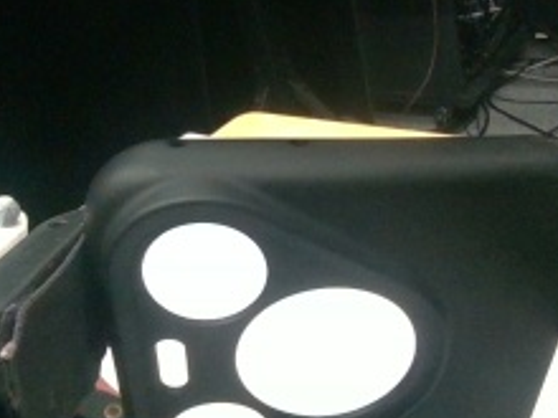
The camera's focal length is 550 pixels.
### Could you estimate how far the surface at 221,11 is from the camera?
1.517 m.

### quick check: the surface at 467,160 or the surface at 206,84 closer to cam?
The surface at 467,160.

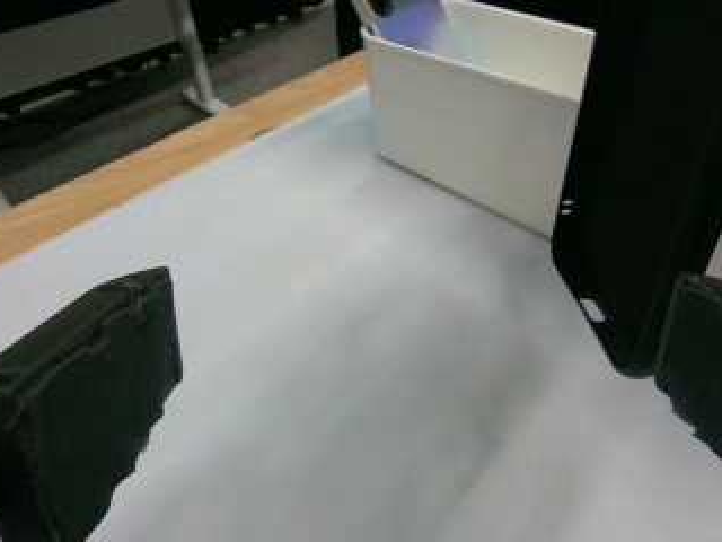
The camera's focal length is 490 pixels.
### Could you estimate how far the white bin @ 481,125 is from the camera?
0.290 m.

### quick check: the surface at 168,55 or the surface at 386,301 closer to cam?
The surface at 386,301.

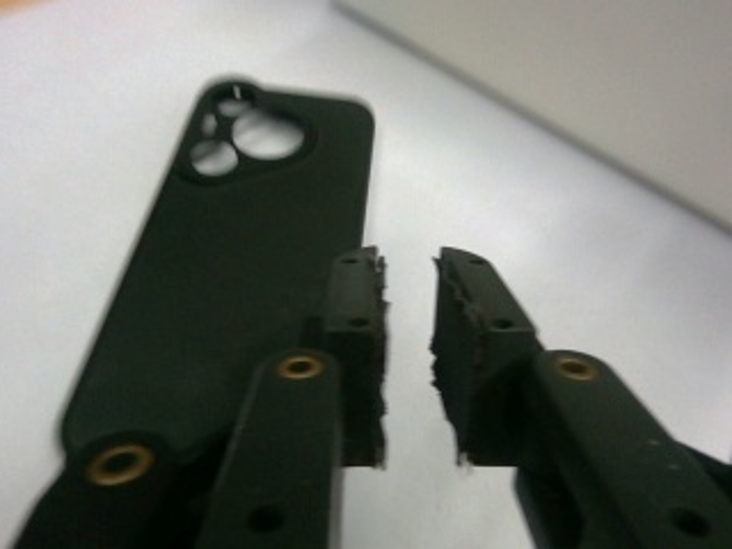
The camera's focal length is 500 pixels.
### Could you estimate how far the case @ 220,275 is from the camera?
0.163 m.

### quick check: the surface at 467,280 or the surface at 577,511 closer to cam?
The surface at 577,511.

